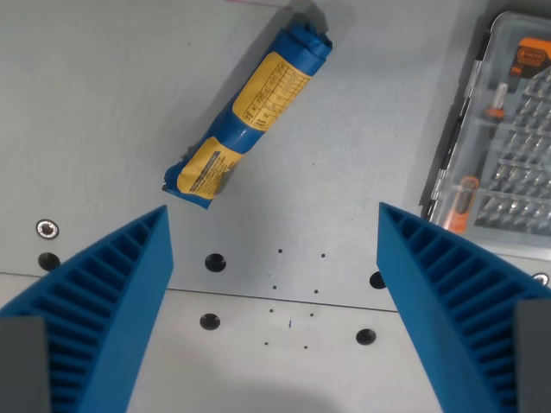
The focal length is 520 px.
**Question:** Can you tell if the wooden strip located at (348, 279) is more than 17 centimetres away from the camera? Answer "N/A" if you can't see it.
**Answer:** N/A

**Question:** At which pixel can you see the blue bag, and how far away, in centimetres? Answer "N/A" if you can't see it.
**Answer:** (250, 113), 35.0 centimetres

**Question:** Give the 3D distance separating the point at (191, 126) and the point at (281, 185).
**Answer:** 8.2 centimetres

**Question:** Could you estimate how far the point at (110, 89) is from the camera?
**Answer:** 37.6 centimetres

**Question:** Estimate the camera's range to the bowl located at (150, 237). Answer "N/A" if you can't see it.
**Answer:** N/A

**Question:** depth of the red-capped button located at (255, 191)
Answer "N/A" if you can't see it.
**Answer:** N/A

